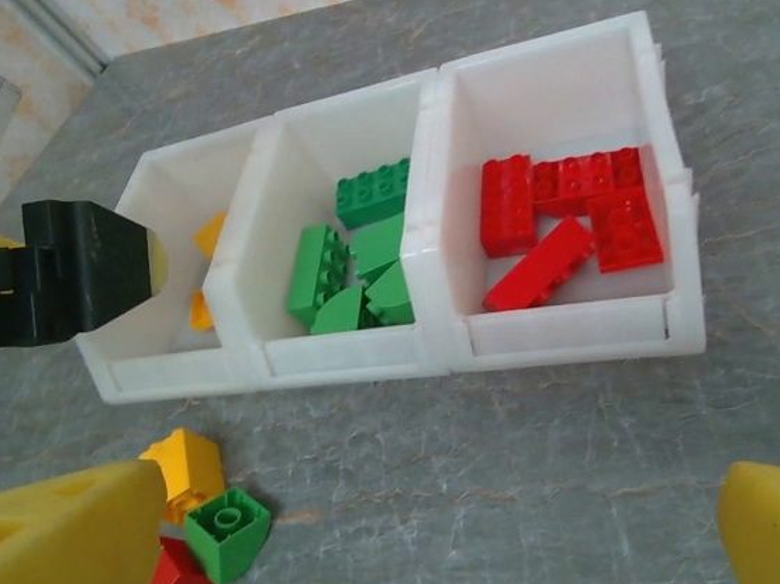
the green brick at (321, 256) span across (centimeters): 3.3
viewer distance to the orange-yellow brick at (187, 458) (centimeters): 30.8
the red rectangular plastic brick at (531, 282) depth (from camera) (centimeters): 28.1
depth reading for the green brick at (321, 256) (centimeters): 34.7
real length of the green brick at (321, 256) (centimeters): 6.8
